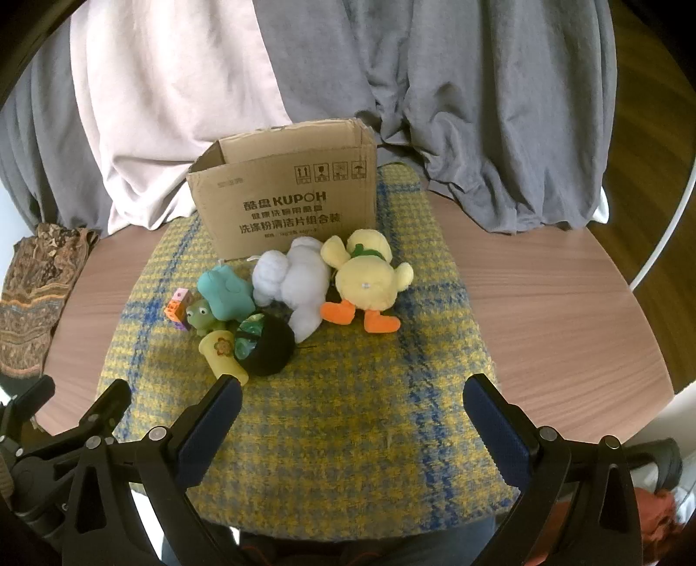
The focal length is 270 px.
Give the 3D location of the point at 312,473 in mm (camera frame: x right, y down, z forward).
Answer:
(-35, 154, 201)

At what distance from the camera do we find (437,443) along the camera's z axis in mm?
213

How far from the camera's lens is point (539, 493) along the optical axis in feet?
0.14

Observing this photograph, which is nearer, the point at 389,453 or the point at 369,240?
the point at 389,453

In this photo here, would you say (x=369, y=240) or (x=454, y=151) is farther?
(x=454, y=151)

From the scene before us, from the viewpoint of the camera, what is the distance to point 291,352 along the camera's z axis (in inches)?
9.81

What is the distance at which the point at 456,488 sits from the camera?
0.602 ft

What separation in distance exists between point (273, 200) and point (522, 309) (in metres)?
0.35

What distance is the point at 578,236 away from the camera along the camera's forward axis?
422 millimetres

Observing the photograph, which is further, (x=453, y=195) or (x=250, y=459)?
(x=453, y=195)

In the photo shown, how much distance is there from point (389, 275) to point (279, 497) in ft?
0.78

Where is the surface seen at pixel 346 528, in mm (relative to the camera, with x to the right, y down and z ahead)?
(-5, 196, 167)

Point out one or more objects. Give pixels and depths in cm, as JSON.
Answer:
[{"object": "plaid mat", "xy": [348, 414], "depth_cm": 23.6}, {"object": "cardboard box", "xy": [287, 205], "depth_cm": 31.0}]

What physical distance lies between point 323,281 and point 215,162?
26.5 centimetres

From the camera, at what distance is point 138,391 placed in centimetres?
24.2

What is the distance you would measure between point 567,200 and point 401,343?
464 mm

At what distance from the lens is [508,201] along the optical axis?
1.270ft

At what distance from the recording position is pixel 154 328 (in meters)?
0.30
